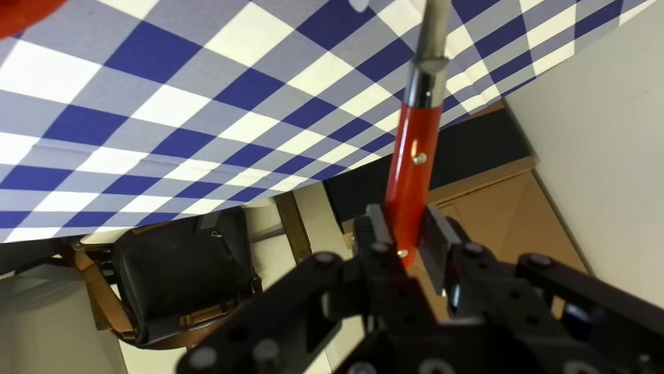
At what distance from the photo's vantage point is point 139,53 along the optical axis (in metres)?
0.232

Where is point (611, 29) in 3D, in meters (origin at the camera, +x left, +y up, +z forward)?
(-0.307, 0.173, 0.418)

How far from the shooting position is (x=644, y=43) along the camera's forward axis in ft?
2.006

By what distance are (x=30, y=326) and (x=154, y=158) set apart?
128.6 cm

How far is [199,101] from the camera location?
294mm

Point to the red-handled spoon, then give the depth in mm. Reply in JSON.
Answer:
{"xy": [415, 156], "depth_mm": 138}

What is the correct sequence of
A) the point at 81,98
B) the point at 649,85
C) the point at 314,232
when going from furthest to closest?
the point at 314,232 > the point at 649,85 > the point at 81,98

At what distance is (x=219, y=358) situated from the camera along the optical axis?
81mm

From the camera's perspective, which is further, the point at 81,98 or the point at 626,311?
the point at 81,98

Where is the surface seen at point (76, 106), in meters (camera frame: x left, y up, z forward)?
(0.171, 0.054, 0.255)

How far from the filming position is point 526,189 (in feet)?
3.313

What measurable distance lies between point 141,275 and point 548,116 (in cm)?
107.7

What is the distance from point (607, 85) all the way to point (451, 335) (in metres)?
0.821

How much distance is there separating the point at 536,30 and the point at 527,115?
2.271 ft

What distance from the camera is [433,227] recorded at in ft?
0.480

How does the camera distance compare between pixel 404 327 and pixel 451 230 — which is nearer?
pixel 404 327

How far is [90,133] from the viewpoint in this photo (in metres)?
0.285

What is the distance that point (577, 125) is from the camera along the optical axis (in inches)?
32.20
